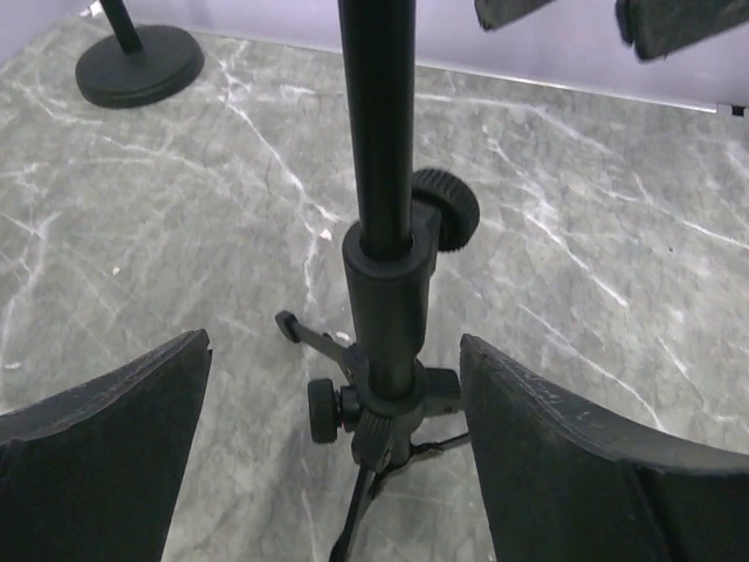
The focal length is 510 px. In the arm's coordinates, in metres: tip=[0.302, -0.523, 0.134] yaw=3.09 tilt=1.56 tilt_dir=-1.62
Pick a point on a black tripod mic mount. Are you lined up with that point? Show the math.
Black tripod mic mount: pixel (382, 176)
Going straight down, the gripper lands at: (341, 385)
Offset right in the image ≈ 0.017 m
Offset up in the image ≈ -0.011 m (as if seen from straight overhead; perspective puts the point's pixel above the landing spot)
Image right, in the arm's axes = (cos(yaw), sin(yaw)) = (cos(3.09), sin(3.09)) = (-0.999, 0.052)
Image up, in the arm's axes = (-sin(yaw), cos(yaw)) = (-0.052, -0.999)
Move = offset right × image right + offset up × image up = 0.017 × (-0.999, 0.052) + (-0.011) × (-0.052, -0.999) = (-0.016, 0.012) m
Goal = tip + move = (0.302, -0.523) + (-0.016, 0.012) = (0.286, -0.511) m
Length of the move = √((-0.016)² + 0.012²) = 0.02000 m
Lined up (within 0.02 m)? 0.02000 ≥ 0.02, so no
